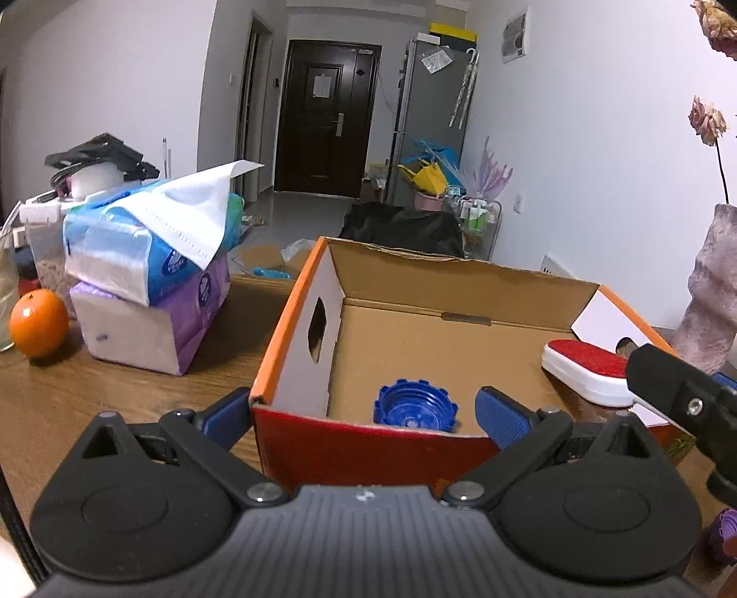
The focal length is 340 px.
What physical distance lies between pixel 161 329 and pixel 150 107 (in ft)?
8.667

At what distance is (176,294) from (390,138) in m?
4.429

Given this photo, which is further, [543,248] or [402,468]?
[543,248]

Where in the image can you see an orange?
[39, 322]

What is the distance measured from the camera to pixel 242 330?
0.298 metres

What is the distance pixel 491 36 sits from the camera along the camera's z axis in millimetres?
1830

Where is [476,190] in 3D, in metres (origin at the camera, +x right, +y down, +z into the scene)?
(0.741, -0.791, 2.155)

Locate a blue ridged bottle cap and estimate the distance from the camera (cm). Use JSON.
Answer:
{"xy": [417, 406], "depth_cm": 22.0}

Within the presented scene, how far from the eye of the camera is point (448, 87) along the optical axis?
7.557 ft

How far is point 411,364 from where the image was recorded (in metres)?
0.288

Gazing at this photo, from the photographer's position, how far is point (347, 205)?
158.17 inches

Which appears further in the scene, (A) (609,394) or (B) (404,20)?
(B) (404,20)

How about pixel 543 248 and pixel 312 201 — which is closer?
pixel 543 248

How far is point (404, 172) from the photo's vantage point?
2.484 meters

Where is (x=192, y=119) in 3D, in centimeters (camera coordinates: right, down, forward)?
(-123.3, -132.8, 195.0)

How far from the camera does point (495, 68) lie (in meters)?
1.811

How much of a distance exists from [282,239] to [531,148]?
6.490ft

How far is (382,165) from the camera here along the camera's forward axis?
4162 mm

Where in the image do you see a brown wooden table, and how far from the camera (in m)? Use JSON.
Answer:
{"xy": [115, 391], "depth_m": 0.202}

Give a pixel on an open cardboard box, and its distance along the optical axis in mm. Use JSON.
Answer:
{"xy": [295, 331], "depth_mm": 193}

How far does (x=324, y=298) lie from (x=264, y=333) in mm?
68
